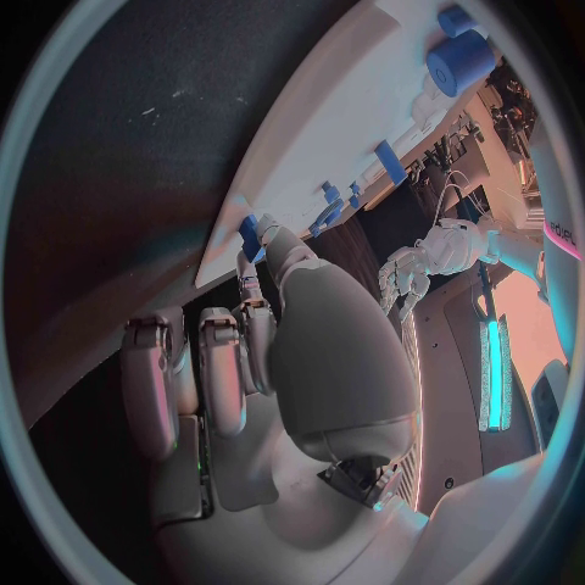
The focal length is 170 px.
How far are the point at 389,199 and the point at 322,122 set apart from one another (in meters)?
2.61

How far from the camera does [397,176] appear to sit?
0.406 ft

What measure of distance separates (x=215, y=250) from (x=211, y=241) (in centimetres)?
1.5

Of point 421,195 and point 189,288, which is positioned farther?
point 421,195

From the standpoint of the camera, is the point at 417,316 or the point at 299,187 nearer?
the point at 299,187

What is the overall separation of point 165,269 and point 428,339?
2.56 metres

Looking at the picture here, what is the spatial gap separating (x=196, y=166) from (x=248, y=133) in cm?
3.0

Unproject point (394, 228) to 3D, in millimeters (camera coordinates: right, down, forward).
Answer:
(1559, -740, 2052)

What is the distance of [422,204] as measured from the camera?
5.553 ft

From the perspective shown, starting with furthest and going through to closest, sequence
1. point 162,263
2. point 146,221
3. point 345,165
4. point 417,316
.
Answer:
point 417,316 > point 345,165 > point 162,263 > point 146,221

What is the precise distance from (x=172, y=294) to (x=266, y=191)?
131 millimetres

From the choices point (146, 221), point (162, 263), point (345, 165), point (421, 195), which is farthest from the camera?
point (421, 195)

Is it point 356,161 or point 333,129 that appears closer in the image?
point 333,129

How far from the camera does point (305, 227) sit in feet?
0.96

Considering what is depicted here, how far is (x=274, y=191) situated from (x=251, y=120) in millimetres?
40

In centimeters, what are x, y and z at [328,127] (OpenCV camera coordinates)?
(2.2, -7.0, 6.9)

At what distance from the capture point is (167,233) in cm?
8.3

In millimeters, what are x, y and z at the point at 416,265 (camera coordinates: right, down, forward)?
(291, -48, 305)

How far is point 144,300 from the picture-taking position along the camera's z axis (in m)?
0.11

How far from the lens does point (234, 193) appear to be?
0.09 m

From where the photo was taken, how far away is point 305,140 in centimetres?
7.0

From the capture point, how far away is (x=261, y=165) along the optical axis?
7.9 cm

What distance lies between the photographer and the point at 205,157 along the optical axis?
65mm
